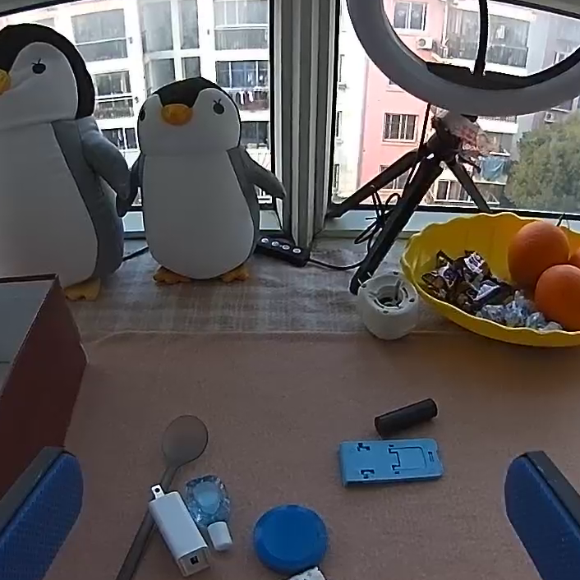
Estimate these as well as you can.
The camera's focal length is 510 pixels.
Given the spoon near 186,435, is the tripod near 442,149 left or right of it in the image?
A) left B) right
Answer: B
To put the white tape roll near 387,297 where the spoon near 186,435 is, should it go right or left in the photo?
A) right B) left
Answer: B
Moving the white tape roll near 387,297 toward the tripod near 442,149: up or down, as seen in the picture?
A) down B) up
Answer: B
